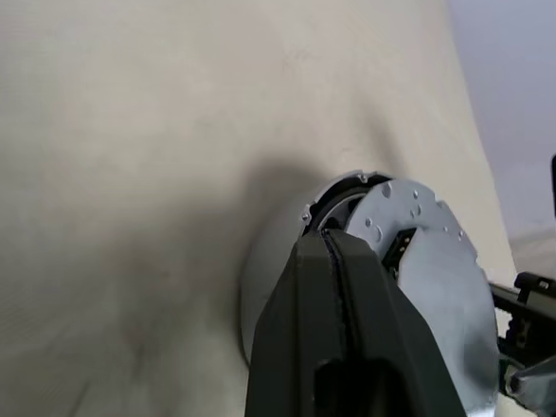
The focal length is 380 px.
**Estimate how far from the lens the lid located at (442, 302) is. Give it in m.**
0.120 m

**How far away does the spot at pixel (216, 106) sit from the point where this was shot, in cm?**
16.0 cm

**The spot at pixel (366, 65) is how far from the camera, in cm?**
29.7 cm

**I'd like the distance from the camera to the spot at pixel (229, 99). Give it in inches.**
6.6 in

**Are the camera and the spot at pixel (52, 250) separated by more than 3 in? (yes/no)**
Yes

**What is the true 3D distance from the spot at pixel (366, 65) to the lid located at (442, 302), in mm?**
229 mm

